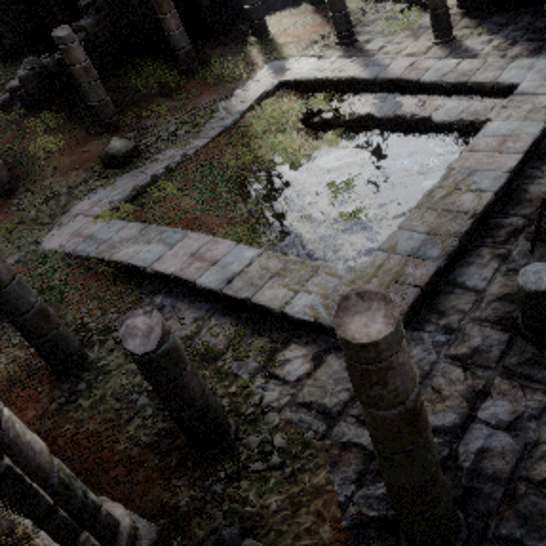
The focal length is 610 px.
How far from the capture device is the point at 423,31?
19.0m

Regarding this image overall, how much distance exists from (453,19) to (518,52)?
4060mm

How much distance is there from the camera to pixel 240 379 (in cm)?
932

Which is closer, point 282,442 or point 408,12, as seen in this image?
point 282,442

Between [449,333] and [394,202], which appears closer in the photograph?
[449,333]

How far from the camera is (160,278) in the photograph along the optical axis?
12020 millimetres

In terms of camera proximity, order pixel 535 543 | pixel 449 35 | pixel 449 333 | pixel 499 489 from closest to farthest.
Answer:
pixel 535 543
pixel 499 489
pixel 449 333
pixel 449 35

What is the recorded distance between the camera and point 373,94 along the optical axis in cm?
1669

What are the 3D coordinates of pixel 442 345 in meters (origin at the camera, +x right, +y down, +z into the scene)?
(2.47, 1.04, 8.47)

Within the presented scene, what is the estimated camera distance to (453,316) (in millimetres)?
8852

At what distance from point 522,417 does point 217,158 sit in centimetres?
1122

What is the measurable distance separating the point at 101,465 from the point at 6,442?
12.8 ft

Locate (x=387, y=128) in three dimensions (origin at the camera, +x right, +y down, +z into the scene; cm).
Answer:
(290, -356, 1514)

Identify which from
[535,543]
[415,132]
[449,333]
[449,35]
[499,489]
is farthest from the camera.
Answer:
[449,35]

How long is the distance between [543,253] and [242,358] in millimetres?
5024

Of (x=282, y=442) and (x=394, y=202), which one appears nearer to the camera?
(x=282, y=442)

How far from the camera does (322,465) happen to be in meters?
7.56

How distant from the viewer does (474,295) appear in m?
9.03

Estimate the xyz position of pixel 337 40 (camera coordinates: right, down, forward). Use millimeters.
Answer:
(2215, -7391, 20081)

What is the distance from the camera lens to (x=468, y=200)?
1041 centimetres

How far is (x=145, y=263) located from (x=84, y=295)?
1.42 metres

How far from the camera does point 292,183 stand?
14.3m

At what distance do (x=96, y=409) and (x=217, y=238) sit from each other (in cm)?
404
